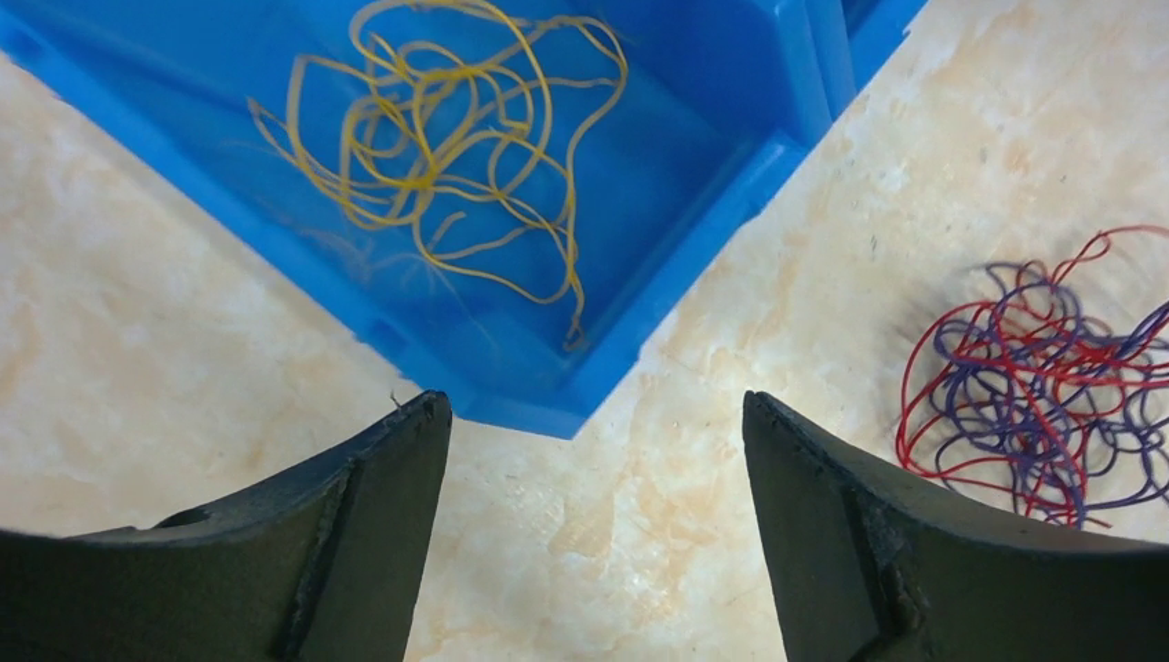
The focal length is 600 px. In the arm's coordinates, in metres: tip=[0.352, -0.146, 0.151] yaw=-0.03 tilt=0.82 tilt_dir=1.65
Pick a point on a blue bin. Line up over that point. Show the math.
Blue bin: at (749, 68)
Where the gripper would land: (616, 375)
Error right in the picture ≈ 0.044 m
Error up in the picture ≈ 0.103 m
Picture right, in the arm's axes = (cos(yaw), sin(yaw)) = (cos(-0.03), sin(-0.03)) = (1.000, -0.030)
Picture up, in the arm's axes = (-sin(yaw), cos(yaw)) = (0.030, 1.000)
Move = error right × picture right + error up × picture up = 0.044 × (1.000, -0.030) + 0.103 × (0.030, 1.000) = (0.047, 0.102) m
Goal = tip + move = (0.352, -0.146) + (0.047, 0.102) = (0.399, -0.044) m
Distance to move = √(0.047² + 0.102²) = 0.112 m
Already lined up (within 0.02 m)? 0.112 ≥ 0.02, so no
